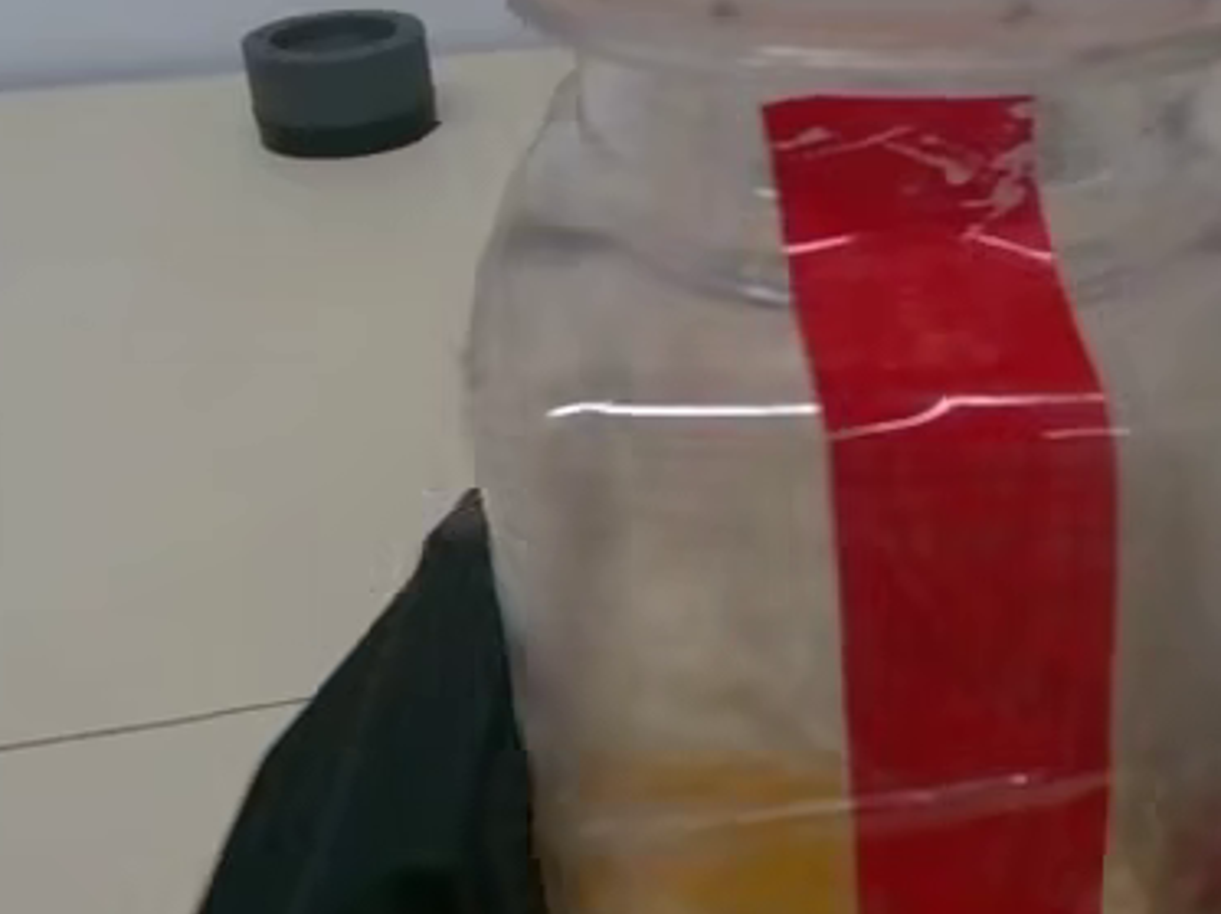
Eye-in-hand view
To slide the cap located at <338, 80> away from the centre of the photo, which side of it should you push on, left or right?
Right
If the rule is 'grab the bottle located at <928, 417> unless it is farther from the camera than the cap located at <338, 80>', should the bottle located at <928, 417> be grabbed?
Yes
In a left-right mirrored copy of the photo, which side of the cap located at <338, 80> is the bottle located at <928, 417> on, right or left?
Left
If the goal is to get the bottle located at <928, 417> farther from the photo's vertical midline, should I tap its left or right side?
Left
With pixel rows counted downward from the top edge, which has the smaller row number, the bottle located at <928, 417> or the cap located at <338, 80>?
The cap
